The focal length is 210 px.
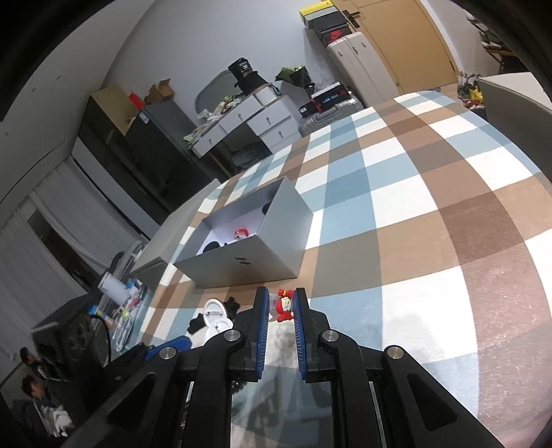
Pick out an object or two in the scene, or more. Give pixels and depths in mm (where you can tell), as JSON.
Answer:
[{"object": "grey lid-like panel", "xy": [166, 241], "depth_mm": 541}, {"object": "checked tablecloth", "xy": [414, 207], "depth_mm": 172}, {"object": "similar red charm", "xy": [242, 234]}, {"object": "grey box", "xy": [242, 265], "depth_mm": 220}]

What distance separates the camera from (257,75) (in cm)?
132.3

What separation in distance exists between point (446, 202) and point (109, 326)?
1498mm

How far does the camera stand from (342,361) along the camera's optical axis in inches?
2.47

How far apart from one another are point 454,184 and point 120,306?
4.809 ft

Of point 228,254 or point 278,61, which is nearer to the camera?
point 228,254

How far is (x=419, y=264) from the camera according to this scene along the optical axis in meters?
0.135

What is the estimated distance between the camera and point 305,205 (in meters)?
0.254

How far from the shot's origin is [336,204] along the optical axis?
0.831 ft

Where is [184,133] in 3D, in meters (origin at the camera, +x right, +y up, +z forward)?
(-1.004, 1.094, 1.842)

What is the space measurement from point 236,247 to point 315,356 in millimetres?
144

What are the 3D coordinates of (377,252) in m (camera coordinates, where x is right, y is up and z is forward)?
(0.082, -0.012, 0.168)

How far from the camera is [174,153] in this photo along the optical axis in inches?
70.14

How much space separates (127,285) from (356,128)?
4.503 ft

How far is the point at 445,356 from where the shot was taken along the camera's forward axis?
8.2cm

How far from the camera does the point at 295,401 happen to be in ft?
0.389

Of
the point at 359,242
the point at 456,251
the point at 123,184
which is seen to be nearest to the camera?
the point at 456,251

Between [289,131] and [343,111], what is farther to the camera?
[289,131]
